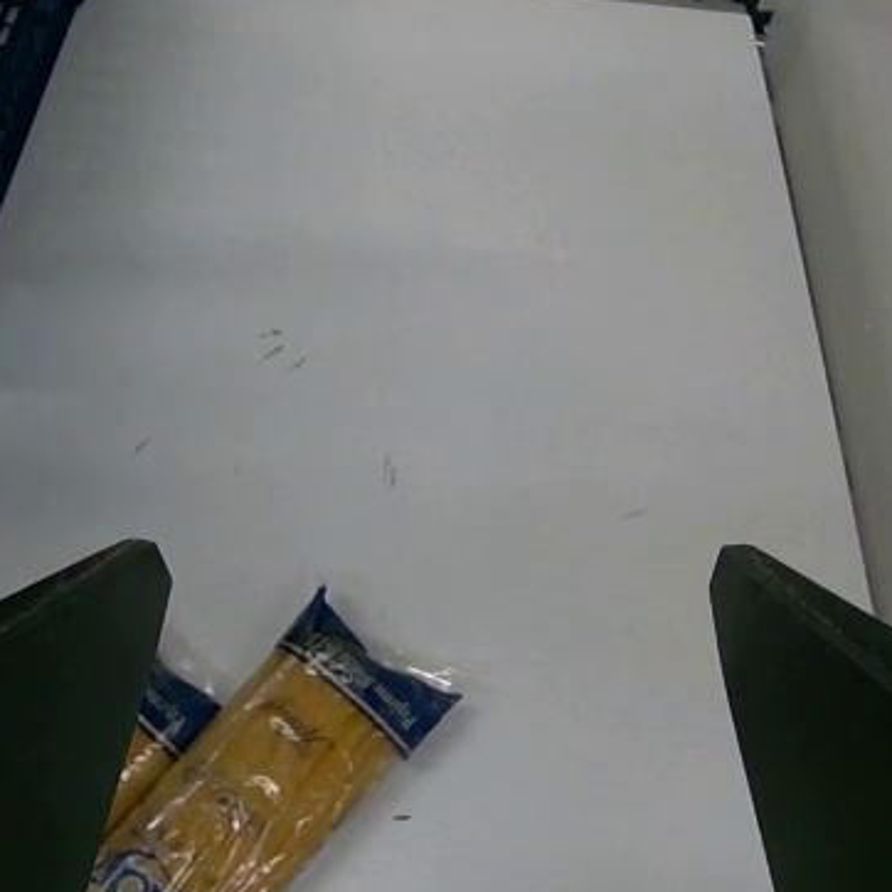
The sideways correction needed to align the end effector with the dark blue spaghetti packet at (405, 703) is 2.2 cm to the left.
Counting only the direction the gripper points, the dark blue spaghetti packet at (405, 703) is ahead of the jaw tips by 8.9 cm.
